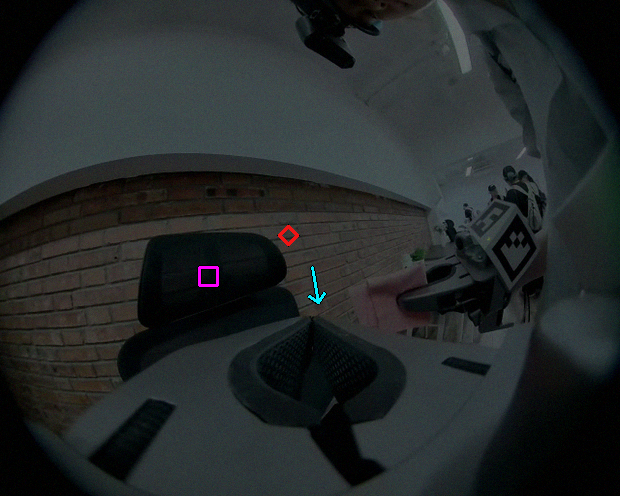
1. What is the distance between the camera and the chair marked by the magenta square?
roughly 27.1 cm
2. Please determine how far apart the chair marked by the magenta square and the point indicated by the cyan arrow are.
roughly 48.4 cm
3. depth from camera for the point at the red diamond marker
roughly 60.5 cm
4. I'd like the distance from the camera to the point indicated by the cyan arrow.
roughly 63.9 cm
